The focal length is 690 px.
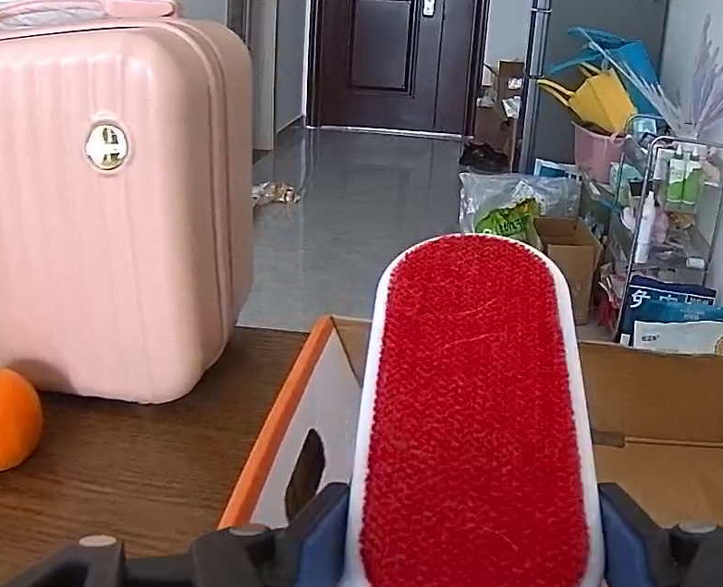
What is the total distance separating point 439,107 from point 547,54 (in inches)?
75.15

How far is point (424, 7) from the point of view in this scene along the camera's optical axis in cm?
424.0

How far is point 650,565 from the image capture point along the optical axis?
9.4cm

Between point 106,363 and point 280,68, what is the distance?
3816mm

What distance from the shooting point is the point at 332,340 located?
401 millimetres

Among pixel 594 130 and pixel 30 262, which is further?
pixel 594 130

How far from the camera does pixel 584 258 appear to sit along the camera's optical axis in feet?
6.82

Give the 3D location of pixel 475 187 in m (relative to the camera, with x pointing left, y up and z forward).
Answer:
(-0.443, 0.421, 2.683)

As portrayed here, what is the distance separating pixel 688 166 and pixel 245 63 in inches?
60.11

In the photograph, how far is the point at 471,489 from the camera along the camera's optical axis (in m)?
0.13

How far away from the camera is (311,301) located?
2351mm

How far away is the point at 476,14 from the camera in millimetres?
4200

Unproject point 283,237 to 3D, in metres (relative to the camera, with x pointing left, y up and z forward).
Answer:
(0.329, 0.235, 2.883)

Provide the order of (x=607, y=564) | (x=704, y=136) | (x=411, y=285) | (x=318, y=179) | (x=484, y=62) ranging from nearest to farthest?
(x=607, y=564), (x=411, y=285), (x=704, y=136), (x=318, y=179), (x=484, y=62)

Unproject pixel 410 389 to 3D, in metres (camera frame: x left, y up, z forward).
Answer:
(-0.011, -0.022, 0.155)

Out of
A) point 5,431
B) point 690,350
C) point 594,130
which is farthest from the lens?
point 594,130

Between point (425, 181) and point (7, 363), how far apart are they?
3307 mm

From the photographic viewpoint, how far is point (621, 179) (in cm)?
209.2

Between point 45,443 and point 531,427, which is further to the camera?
point 45,443

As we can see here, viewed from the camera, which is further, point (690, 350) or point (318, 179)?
point (318, 179)

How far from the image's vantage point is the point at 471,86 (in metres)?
4.40

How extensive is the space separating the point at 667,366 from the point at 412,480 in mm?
302

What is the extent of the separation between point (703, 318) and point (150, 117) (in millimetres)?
1585
